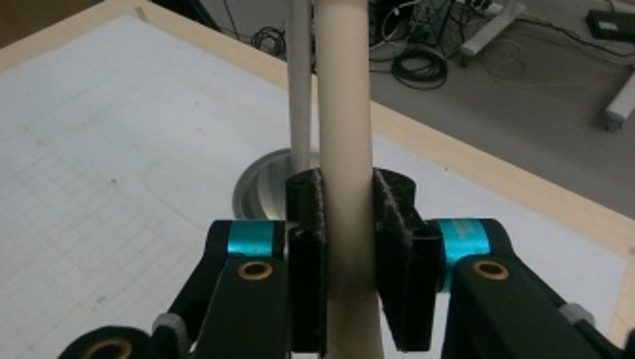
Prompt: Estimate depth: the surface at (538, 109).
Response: 154.9 cm

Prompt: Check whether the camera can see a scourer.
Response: No

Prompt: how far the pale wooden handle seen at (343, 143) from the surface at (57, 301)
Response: 38.4 cm

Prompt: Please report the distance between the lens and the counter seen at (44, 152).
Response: 48.7 cm

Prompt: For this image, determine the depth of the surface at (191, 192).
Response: 45.3 cm

